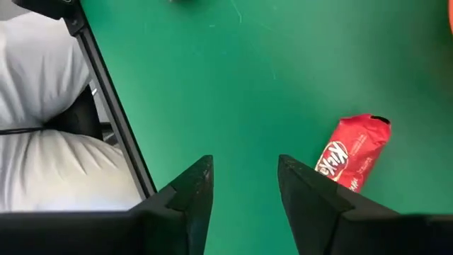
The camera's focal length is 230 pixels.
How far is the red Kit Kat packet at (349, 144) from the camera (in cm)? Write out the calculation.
Real size: about 3.3 cm
Endpoints: (332, 135), (377, 159)
Apparent size = sqrt((377 - 332)^2 + (159 - 135)^2) = 51 px
Distance = focal length * real size / apparent size = 230 * 3.3 / 51 = 14.9 cm
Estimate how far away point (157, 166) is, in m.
0.23
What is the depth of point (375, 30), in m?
0.16
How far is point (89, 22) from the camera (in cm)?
25.2
